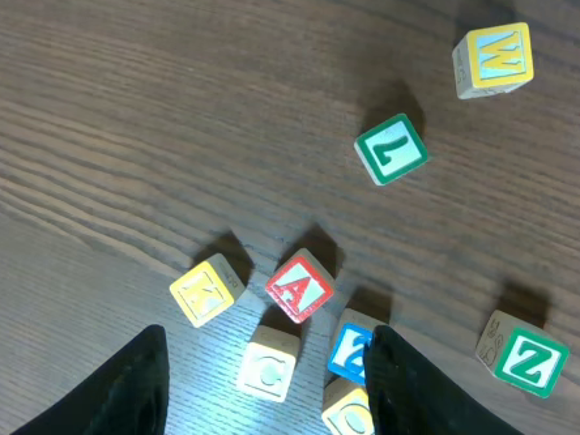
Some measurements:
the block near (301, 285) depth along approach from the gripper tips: 12 cm
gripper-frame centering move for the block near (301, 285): Right 2 cm and down 8 cm
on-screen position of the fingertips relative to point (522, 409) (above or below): Above
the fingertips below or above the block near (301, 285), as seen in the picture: Below
